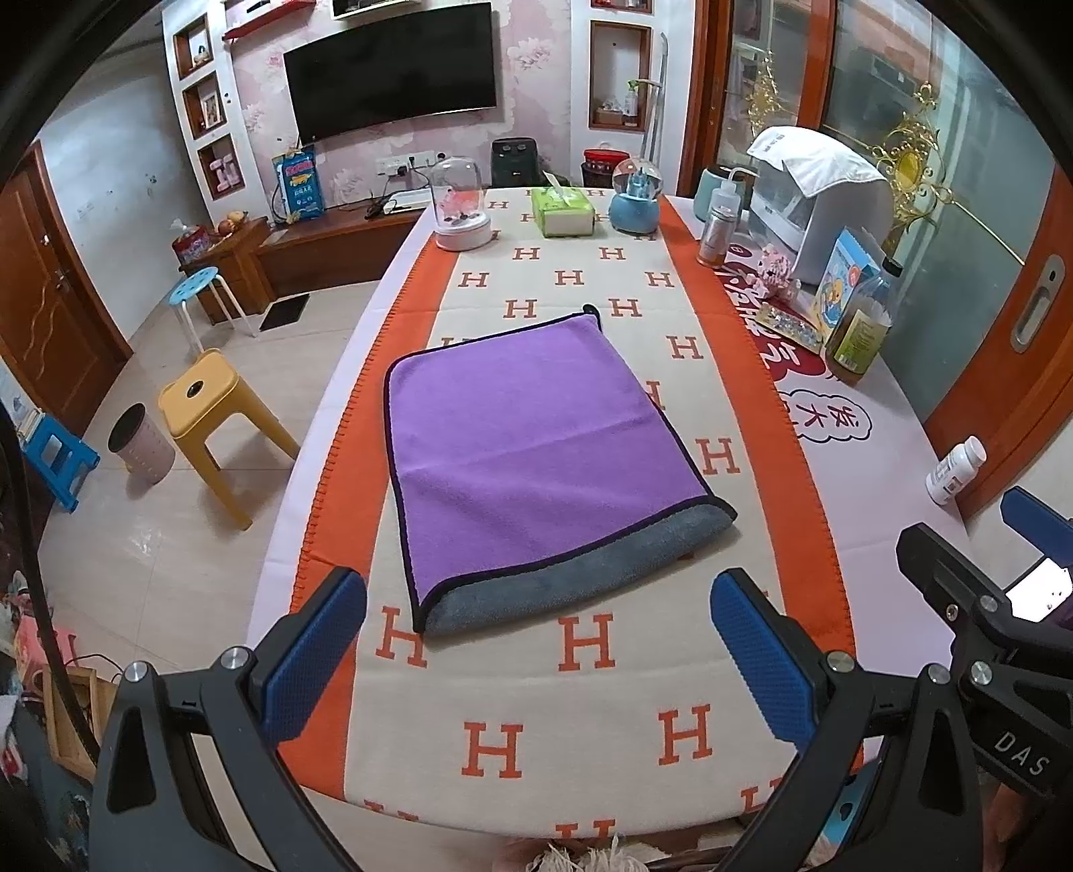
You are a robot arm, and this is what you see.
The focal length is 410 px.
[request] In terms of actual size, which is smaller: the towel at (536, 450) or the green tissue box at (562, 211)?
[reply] the green tissue box
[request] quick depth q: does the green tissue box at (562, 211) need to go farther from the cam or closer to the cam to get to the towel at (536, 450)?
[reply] closer
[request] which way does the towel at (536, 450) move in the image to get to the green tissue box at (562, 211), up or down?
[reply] up
